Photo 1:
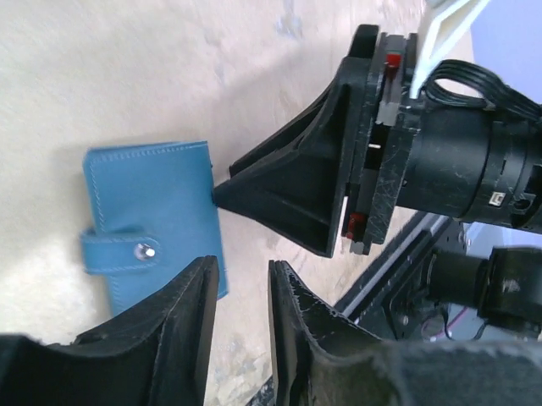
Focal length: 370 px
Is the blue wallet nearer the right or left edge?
left
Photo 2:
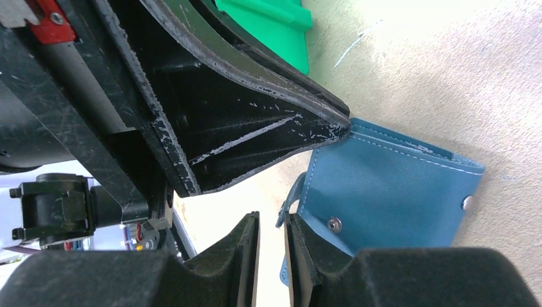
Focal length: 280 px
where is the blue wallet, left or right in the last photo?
right
